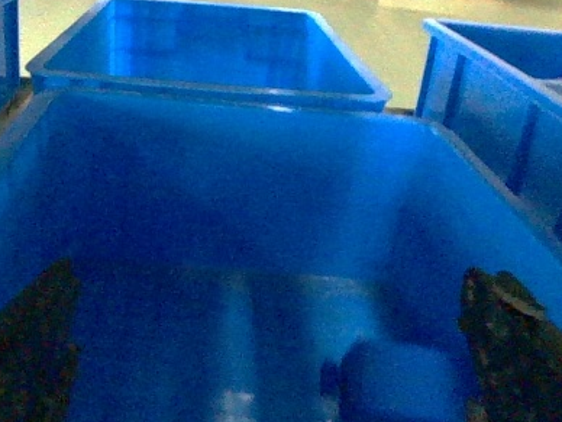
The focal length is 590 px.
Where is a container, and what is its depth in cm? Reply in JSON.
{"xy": [142, 45], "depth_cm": 89.3}
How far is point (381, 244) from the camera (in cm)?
50.3
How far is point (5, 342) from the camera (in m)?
0.08
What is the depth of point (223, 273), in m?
0.52
